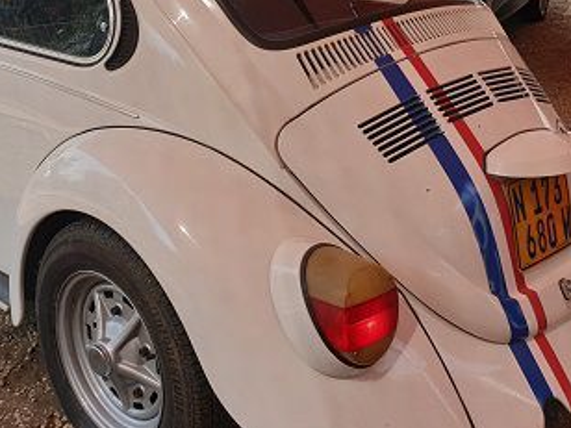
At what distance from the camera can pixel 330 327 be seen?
6.32 feet

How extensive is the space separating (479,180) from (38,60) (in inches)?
49.3

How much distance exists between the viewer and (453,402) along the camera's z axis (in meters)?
2.08

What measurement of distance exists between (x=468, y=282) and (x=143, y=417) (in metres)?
0.93

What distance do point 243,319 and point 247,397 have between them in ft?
0.58

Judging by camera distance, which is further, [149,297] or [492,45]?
[492,45]

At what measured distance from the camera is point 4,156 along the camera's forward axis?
2633 millimetres

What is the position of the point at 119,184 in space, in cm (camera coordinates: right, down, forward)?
(-40, -7, 217)

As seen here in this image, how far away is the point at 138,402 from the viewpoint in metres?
2.45

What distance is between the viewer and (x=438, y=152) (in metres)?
2.26

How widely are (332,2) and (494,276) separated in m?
0.90

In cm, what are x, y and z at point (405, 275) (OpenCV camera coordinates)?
(28, 14, 214)

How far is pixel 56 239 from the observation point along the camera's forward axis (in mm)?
2398

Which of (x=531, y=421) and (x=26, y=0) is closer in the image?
(x=531, y=421)

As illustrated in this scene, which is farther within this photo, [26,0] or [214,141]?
[26,0]

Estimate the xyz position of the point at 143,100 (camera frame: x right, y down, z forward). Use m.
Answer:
(-0.36, -0.29, 2.27)

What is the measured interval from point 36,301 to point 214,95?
0.83 metres

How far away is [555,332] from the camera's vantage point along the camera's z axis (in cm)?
232

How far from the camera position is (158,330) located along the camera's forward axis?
2155mm

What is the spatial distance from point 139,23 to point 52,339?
928 millimetres

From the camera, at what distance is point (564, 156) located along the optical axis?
2.34 m
